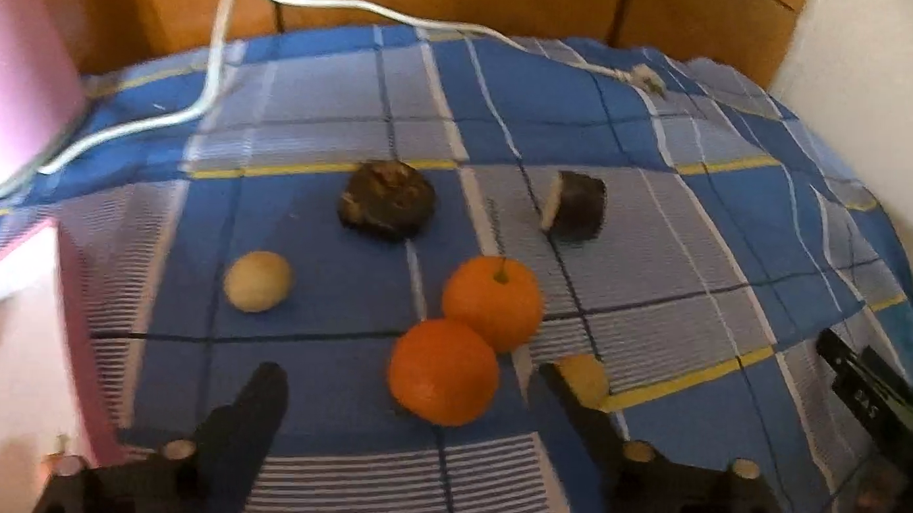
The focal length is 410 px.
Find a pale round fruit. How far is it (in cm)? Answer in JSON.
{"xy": [257, 279], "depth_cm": 16.1}
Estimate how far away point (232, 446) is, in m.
0.072
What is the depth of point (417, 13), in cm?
36.8
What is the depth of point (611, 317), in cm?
18.1
